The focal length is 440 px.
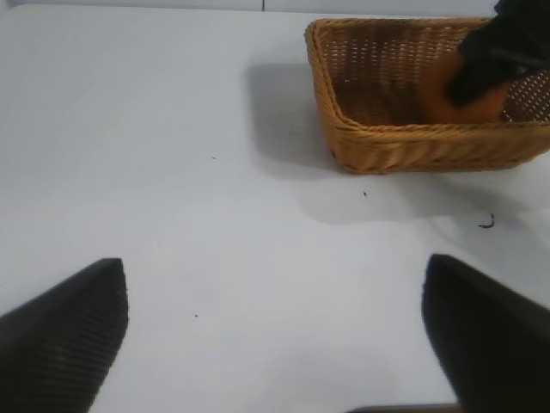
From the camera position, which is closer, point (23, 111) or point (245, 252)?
point (245, 252)

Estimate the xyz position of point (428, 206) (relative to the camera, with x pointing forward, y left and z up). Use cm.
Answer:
(42.3, -14.1, -1.0)

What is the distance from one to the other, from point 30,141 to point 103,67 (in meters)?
0.128

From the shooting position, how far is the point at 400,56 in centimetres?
50.5

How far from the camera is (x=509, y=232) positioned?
0.415 meters

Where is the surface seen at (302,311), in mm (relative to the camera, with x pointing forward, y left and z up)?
(350, -18, -91)

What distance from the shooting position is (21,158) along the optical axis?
41.8 centimetres

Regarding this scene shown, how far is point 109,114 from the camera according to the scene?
0.462 metres

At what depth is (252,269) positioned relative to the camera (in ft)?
1.205

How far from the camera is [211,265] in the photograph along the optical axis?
367 mm

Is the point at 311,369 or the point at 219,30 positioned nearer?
the point at 311,369

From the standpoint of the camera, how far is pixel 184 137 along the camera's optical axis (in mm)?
451

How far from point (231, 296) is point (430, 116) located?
10.75 inches

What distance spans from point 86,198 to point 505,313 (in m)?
0.378

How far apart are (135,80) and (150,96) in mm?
34

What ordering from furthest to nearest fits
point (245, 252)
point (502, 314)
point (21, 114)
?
point (21, 114)
point (245, 252)
point (502, 314)

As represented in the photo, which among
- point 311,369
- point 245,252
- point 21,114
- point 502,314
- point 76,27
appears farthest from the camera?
point 76,27

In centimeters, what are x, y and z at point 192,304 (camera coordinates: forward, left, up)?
(34.6, 6.8, -8.5)

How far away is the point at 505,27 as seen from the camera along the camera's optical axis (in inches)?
13.76

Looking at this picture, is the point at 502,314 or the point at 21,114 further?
the point at 21,114

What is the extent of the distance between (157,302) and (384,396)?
0.597 feet

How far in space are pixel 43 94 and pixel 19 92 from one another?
25mm

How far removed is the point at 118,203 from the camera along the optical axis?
0.396 metres
